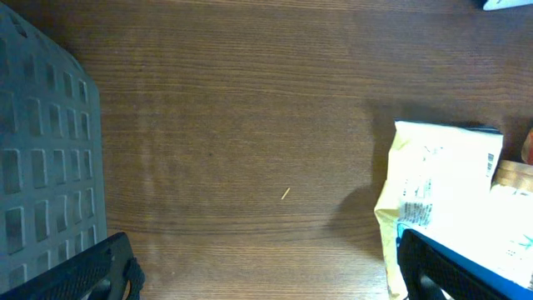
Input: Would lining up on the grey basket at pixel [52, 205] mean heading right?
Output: No.
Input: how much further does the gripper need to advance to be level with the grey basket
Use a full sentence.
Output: The forward distance from the fingertips along the tool axis to the grey basket is 104 mm.
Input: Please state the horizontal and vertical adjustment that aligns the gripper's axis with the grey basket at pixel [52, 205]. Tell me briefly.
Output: The gripper should go 174 mm left and 63 mm down.
